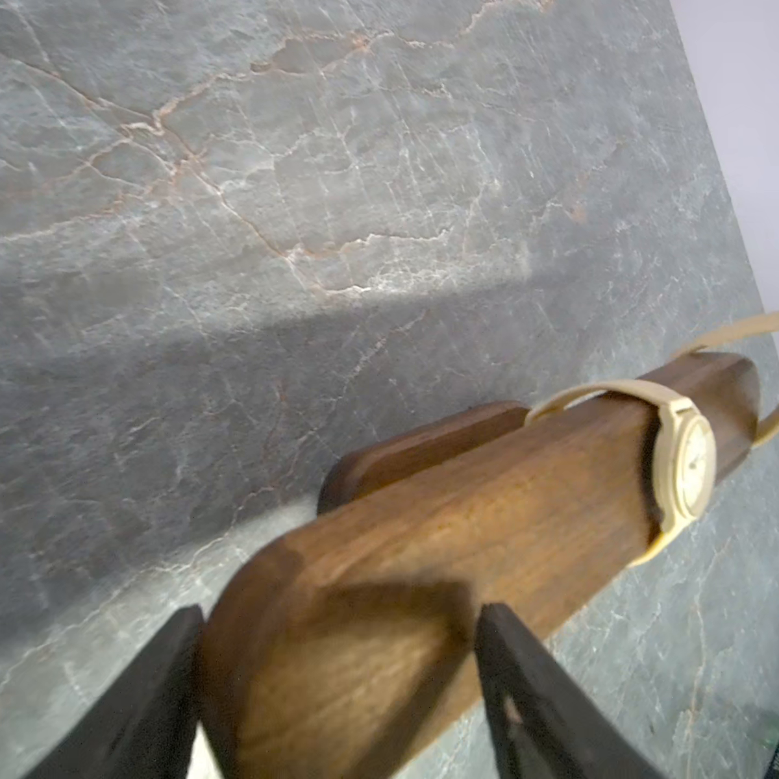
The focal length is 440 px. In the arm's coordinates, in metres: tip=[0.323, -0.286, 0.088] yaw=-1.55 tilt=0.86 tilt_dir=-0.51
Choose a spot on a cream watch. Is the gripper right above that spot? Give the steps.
Cream watch: pixel (685, 450)
Spot straight below the gripper: (333, 631)
Error right in the image ≈ 0.102 m
Error up in the image ≈ 0.038 m
Image right, in the arm's axes = (cos(yaw), sin(yaw)) = (cos(-1.55), sin(-1.55)) = (0.021, -1.000)
Image up, in the arm's axes = (-sin(yaw), cos(yaw)) = (1.000, 0.021)
Move = error right × image right + error up × image up = 0.102 × (0.021, -1.000) + 0.038 × (1.000, 0.021) = (0.040, -0.101) m
Target = tip + move = (0.323, -0.286) + (0.040, -0.101) = (0.363, -0.387) m
Distance to move = √(0.040² + (-0.101)²) = 0.109 m
Lined up (within 0.02 m)? 0.109 ≥ 0.02, so no
